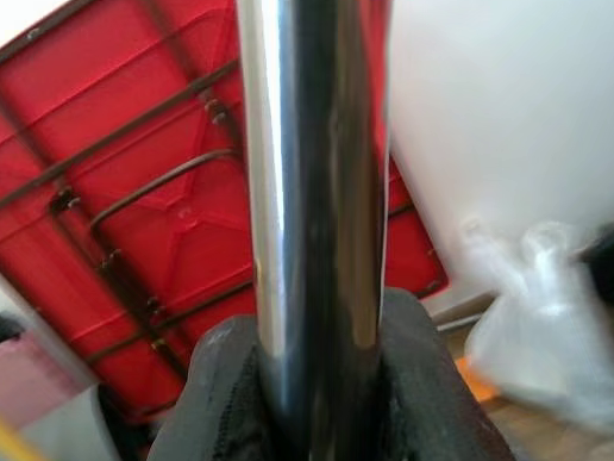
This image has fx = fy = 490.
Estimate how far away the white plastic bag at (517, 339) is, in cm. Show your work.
Physical size: about 25.3 cm
Endpoints: (468, 360), (597, 307)
Size in pixels = sqrt((597 - 468)^2 + (360 - 307)^2) = 139 px
Distance = focal length * physical size / size in pixels = 490 * 25.3 / 139 = 89.2 cm
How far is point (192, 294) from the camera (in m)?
1.062
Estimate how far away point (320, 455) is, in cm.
6.9
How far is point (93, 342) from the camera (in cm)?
111.6
